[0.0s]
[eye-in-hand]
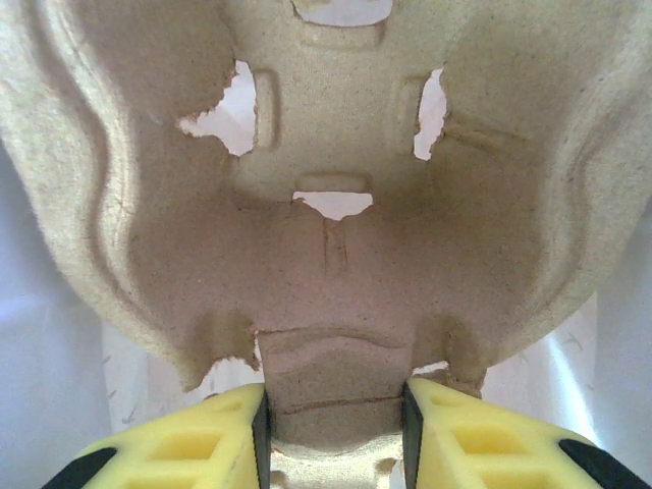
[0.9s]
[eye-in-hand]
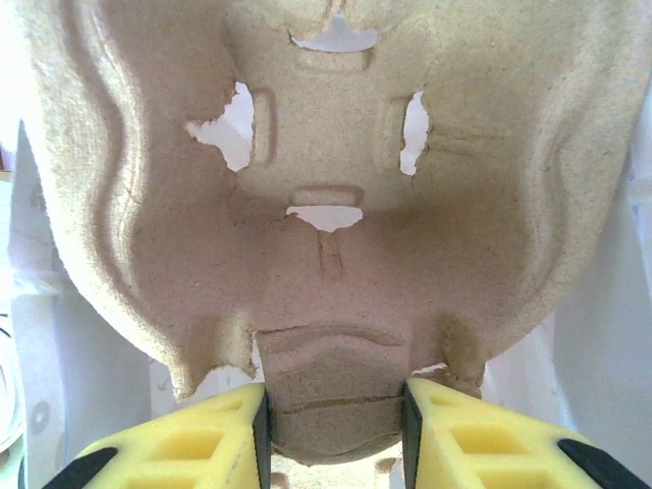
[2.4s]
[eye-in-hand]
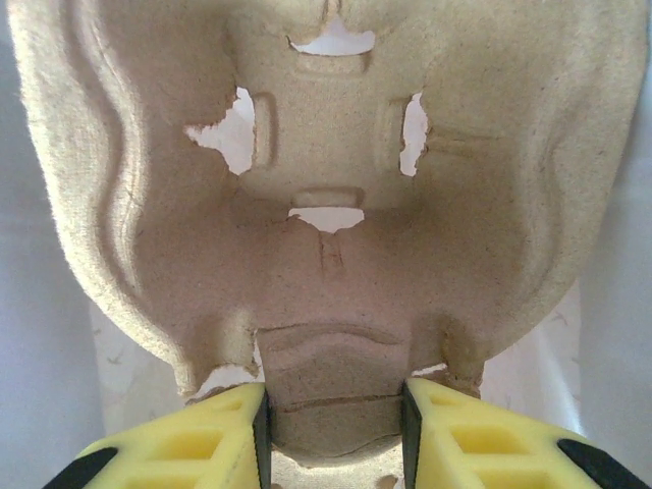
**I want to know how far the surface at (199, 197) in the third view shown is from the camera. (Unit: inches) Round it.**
4

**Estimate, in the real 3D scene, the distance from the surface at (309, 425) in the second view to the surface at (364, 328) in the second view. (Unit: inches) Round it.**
1

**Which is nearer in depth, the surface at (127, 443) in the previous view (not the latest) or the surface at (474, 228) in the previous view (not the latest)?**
surface at (127, 443) in the previous view (not the latest)

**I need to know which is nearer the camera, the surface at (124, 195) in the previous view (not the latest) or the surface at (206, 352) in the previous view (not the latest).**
surface at (124, 195) in the previous view (not the latest)

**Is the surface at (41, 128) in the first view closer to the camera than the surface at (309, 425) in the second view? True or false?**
true

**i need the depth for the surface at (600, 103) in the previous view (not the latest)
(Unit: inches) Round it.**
3

